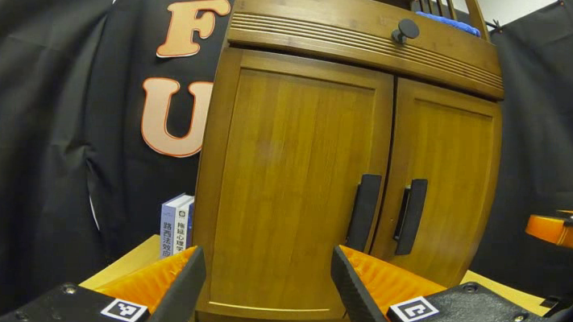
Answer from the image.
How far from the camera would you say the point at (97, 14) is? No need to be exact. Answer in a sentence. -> The estimated depth of the point at (97, 14) from the camera is 26 in.
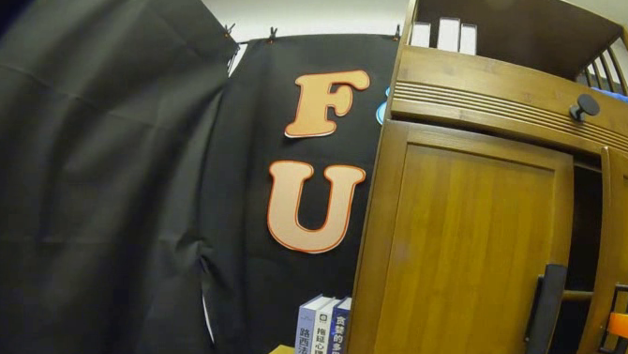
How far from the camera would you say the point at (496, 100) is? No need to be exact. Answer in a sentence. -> The estimated depth of the point at (496, 100) from the camera is 13 in.
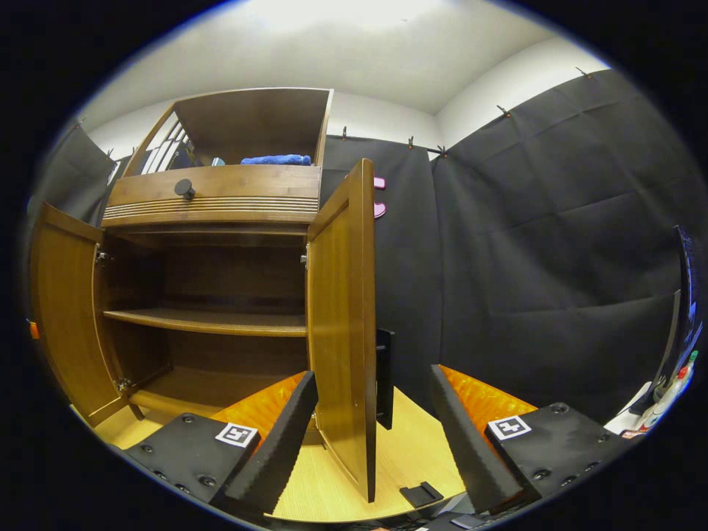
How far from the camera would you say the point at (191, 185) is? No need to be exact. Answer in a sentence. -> The estimated depth of the point at (191, 185) from the camera is 15 in.
